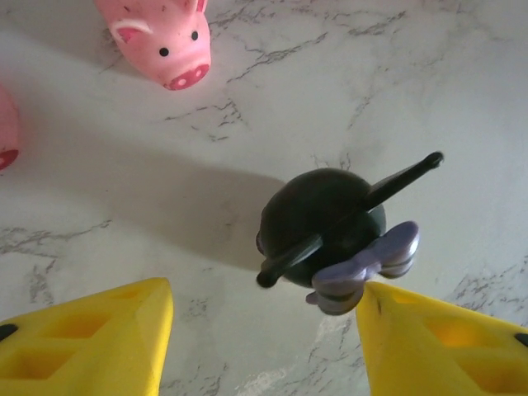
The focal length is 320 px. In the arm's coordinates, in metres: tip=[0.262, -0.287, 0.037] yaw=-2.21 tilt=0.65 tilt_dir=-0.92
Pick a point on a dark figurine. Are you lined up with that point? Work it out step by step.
Dark figurine: at (322, 223)
Where the gripper would land if lowered straight down: (252, 283)
Gap right in the image: about 0.010 m
Gap up in the image: about 0.022 m
Image right, in the arm's axes = (cos(yaw), sin(yaw)) = (cos(-2.21), sin(-2.21)) = (-0.597, -0.803)
Image up, in the arm's axes = (-sin(yaw), cos(yaw)) = (0.803, -0.597)
Move = gap right * image right + gap up * image up = 0.010 * (-0.597, -0.803) + 0.022 * (0.803, -0.597) = (0.012, -0.021) m
New position = tip + move = (0.262, -0.287) + (0.012, -0.021) = (0.274, -0.308) m
Length of the move = sqrt(0.012^2 + (-0.021)^2) = 0.024 m
Lined up (within 0.02 m)? 0.024 >= 0.02, so no
